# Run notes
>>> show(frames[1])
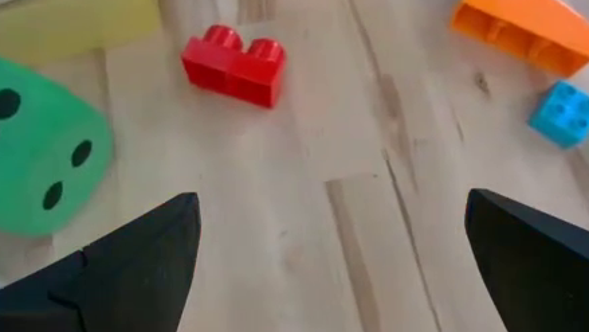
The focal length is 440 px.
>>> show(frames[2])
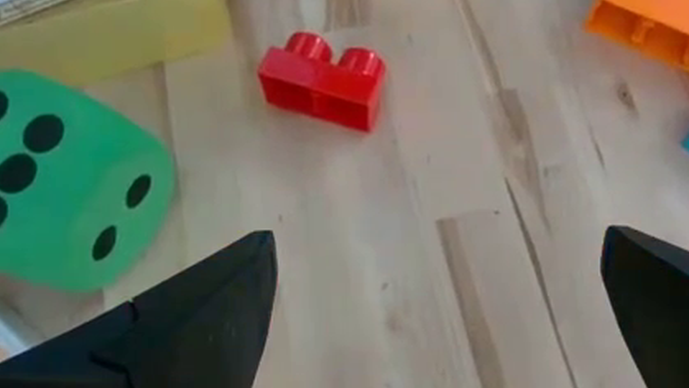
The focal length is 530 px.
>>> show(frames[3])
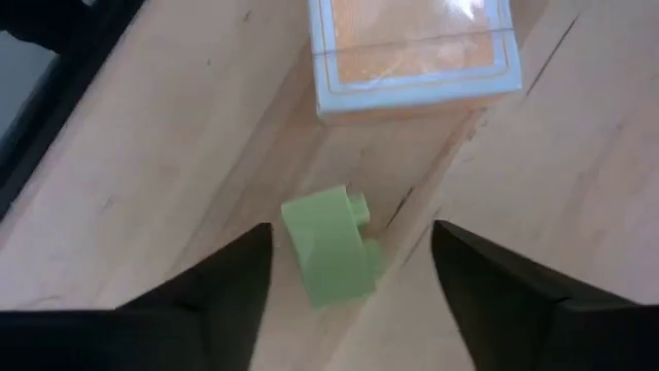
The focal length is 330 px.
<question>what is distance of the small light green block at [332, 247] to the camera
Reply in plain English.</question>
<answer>In this image, the depth of the small light green block at [332, 247] is roughly 96 mm.</answer>
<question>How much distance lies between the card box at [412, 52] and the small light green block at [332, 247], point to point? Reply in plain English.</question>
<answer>Taking depth into account, the card box at [412, 52] and the small light green block at [332, 247] are 68 mm apart.</answer>
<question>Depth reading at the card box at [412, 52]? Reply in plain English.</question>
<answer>Looking through the camera, the card box at [412, 52] is about 109 mm away.</answer>
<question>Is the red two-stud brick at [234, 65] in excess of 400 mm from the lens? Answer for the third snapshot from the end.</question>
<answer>no</answer>
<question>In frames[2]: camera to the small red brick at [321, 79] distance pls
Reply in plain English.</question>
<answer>Measured from the camera, the small red brick at [321, 79] is 279 mm away.</answer>
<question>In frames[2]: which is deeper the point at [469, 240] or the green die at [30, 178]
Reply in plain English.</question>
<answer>Of the point at [469, 240] and the green die at [30, 178], the camera is farther from the point at [469, 240].</answer>
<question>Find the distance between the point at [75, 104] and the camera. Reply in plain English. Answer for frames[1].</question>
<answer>The distance between the lens and the point at [75, 104] is 240 mm.</answer>
